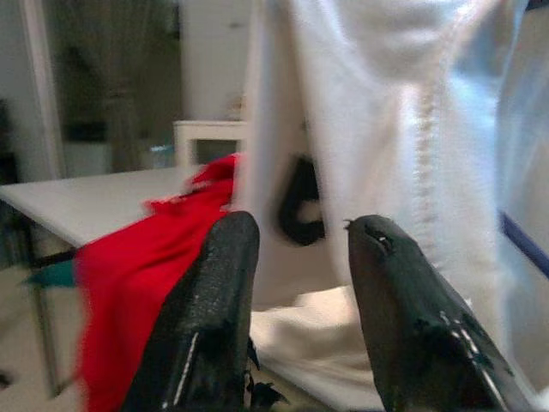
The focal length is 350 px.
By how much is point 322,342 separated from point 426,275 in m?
0.330

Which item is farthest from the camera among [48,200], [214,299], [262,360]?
[48,200]

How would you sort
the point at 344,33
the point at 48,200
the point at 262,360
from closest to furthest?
the point at 344,33, the point at 262,360, the point at 48,200

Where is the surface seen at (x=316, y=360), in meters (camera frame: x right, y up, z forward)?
(0.038, -0.154, 0.351)

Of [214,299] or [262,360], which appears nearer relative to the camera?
[214,299]

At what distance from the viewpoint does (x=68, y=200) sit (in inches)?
34.89

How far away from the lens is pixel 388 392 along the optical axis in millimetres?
69

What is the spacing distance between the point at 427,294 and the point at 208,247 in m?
0.044

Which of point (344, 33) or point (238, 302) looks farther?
point (344, 33)

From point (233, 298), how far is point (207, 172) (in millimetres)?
672

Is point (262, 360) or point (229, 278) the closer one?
point (229, 278)

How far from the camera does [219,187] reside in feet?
2.338

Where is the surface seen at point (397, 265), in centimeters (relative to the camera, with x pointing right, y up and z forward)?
(2.4, -1.2, 7.1)

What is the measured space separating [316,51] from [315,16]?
1.5cm

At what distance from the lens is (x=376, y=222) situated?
0.087 metres

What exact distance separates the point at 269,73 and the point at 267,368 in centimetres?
28.9

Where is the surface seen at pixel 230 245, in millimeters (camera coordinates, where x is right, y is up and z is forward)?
(-10, -9, 75)

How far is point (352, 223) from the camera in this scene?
9.8 cm

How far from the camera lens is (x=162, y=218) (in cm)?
68.0

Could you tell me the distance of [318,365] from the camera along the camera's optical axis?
0.345 metres

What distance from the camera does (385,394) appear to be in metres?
0.070

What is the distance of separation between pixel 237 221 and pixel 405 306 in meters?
0.042

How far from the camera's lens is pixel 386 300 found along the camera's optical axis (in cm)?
7.0
